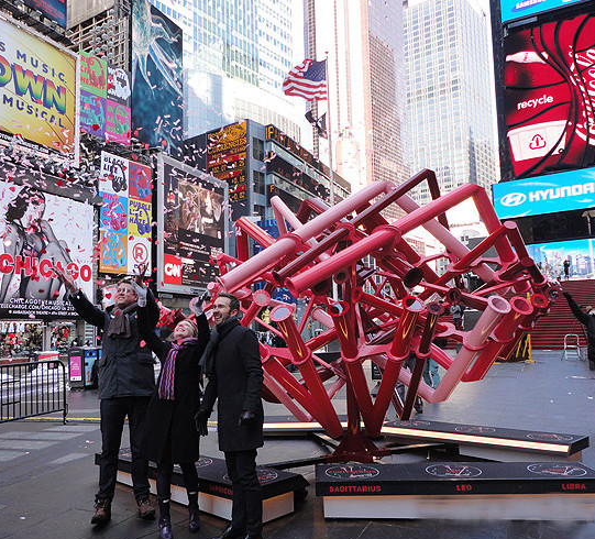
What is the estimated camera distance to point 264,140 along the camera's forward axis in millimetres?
64612

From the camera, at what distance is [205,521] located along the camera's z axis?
4.79m

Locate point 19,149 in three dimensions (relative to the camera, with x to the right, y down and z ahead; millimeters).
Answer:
(-14346, -6208, 27316)

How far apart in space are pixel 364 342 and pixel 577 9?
53484 millimetres

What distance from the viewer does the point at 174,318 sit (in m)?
6.78

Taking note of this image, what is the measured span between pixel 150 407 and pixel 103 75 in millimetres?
41686

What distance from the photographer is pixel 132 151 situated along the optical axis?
45470 mm

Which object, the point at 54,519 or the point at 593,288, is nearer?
the point at 54,519

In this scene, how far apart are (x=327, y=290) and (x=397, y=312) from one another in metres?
2.04

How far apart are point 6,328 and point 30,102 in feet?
51.4

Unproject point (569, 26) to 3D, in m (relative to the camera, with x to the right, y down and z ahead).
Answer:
(21.96, -19.61, 43.52)

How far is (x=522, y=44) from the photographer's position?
4519cm

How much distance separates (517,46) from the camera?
45373 mm

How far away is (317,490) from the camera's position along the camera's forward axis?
465 cm

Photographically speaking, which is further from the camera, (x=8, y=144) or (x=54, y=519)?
(x=8, y=144)

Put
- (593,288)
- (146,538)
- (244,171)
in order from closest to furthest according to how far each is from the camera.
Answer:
(146,538)
(593,288)
(244,171)

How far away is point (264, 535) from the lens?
175 inches

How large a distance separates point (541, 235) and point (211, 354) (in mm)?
49888

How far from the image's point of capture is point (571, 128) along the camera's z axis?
144 feet

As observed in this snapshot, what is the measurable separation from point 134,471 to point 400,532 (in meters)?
2.48

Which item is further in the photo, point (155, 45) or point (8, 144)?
point (155, 45)

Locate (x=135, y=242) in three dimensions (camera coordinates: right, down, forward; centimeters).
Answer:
(-1242, -207, 4076)

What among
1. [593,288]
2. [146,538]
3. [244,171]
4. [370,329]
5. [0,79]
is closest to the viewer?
[146,538]
